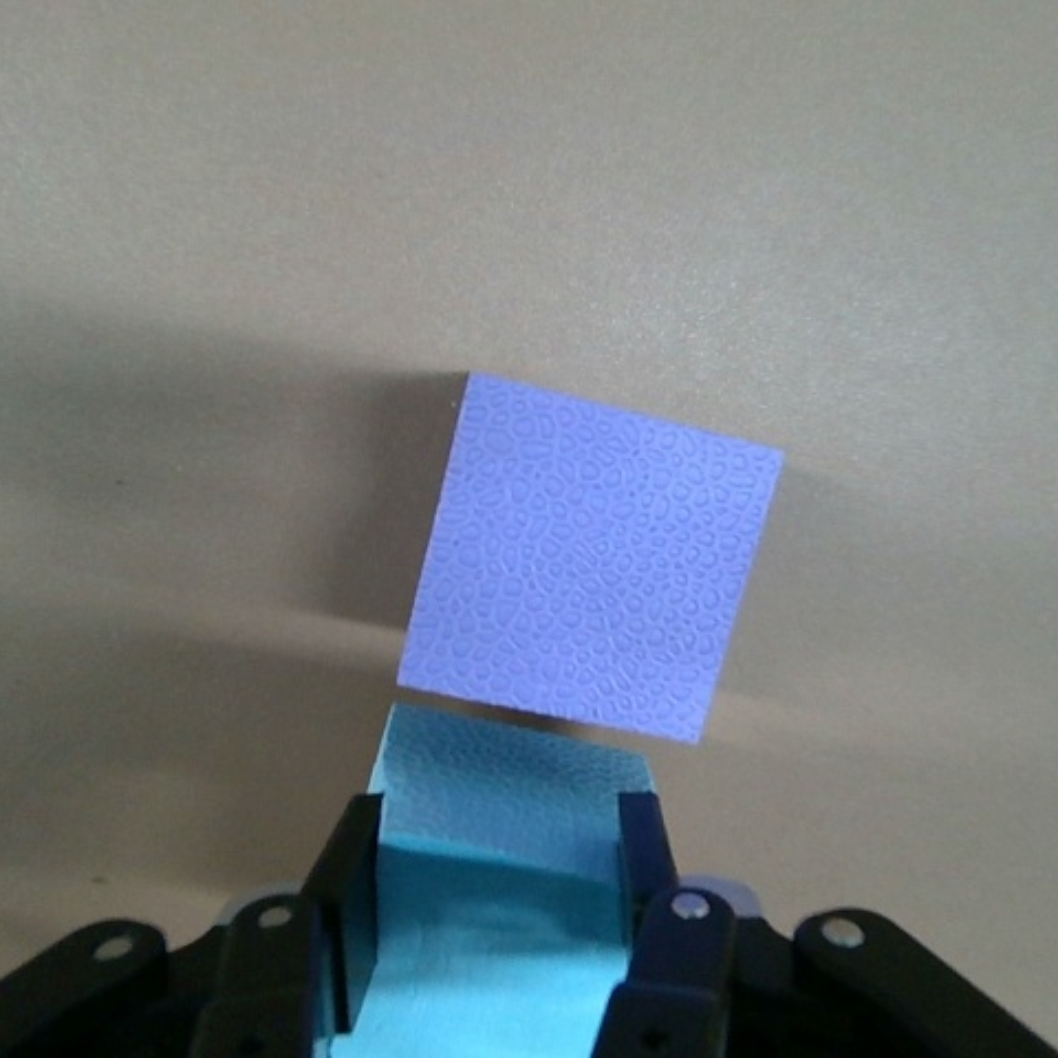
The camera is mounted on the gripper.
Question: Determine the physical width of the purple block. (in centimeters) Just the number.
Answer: 5.7

